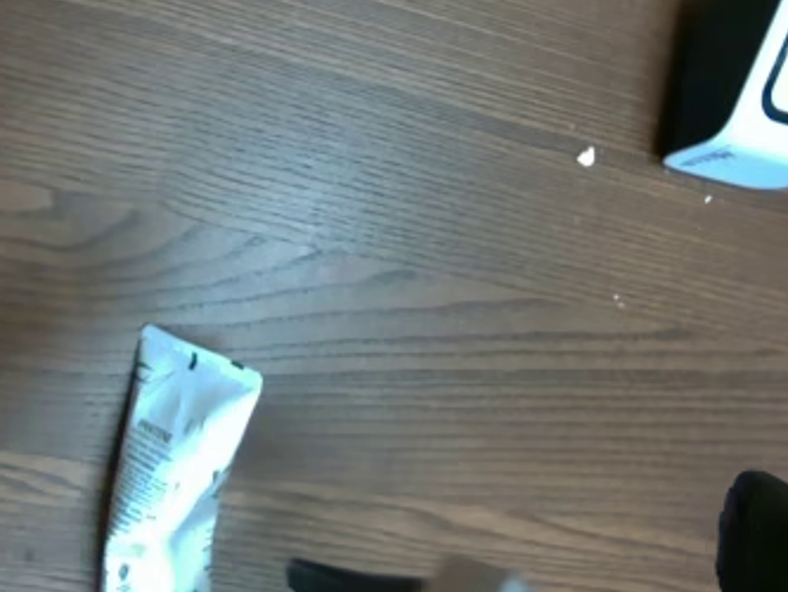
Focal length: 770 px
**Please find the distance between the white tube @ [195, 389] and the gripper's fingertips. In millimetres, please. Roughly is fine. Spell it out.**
two hundred forty-nine millimetres

